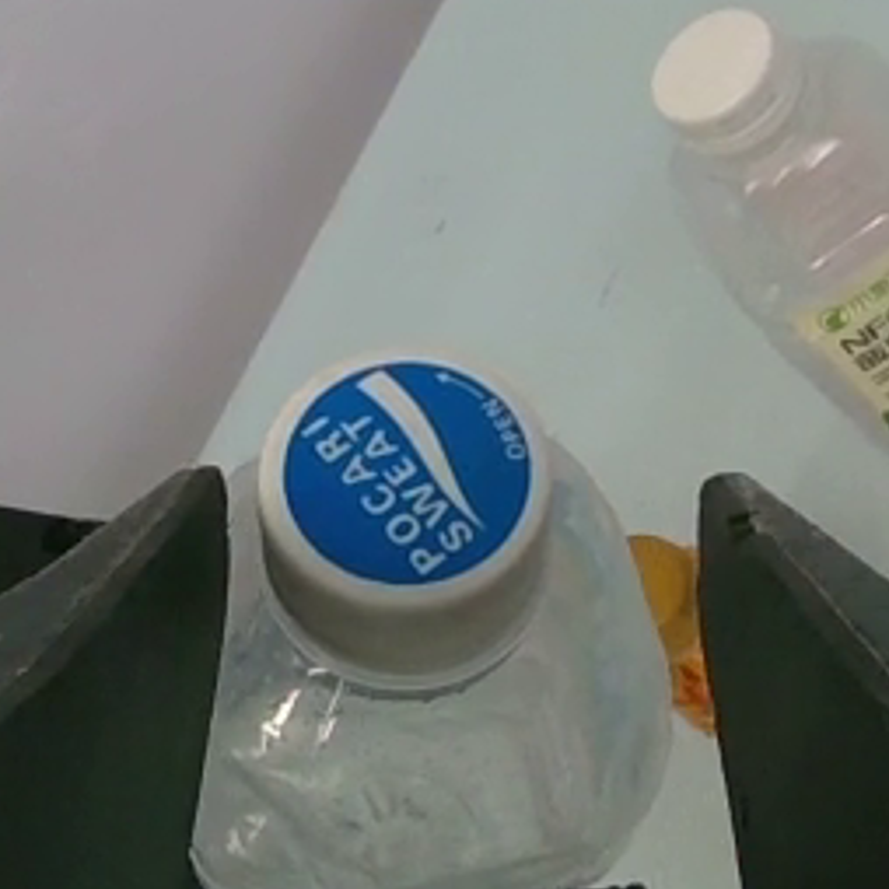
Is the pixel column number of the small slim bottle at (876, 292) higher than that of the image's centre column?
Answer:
Yes
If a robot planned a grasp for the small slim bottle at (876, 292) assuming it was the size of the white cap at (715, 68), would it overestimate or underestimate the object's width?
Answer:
Underestimate
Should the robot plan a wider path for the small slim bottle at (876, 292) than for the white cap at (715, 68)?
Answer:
Yes
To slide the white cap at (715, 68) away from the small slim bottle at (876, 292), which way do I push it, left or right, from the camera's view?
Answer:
Left
